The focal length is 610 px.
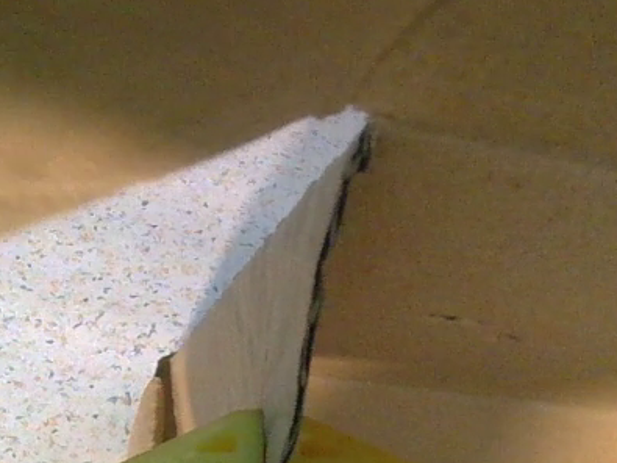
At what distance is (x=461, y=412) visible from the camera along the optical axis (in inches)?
9.27

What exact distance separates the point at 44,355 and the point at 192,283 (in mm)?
77

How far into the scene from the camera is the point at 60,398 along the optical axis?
0.741ft

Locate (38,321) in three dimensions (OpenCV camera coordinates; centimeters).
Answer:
(-11.3, 3.7, 24.5)

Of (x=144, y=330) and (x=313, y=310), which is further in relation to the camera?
(x=144, y=330)

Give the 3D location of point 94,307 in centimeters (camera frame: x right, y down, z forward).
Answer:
(-9.4, 3.3, 25.9)

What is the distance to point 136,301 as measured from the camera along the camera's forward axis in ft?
0.887

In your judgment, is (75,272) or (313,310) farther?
(75,272)

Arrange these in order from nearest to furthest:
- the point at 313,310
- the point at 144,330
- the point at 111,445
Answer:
1. the point at 313,310
2. the point at 111,445
3. the point at 144,330

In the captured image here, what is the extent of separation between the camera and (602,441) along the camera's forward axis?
0.271 meters

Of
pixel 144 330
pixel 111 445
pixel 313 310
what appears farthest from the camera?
pixel 144 330

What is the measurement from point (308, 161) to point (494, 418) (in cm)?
20.5

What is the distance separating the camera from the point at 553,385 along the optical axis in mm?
226

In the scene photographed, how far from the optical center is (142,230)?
30.2 cm

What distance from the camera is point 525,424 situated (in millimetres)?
252

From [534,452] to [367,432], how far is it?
87mm

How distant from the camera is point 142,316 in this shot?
0.870ft

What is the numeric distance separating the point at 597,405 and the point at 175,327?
178mm

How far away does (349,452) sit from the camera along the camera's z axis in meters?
0.078

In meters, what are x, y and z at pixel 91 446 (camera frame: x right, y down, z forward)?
(-0.080, 0.079, 0.217)

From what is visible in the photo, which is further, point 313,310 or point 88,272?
point 88,272

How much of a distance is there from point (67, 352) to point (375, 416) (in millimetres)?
124

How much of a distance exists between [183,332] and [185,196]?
0.091 meters
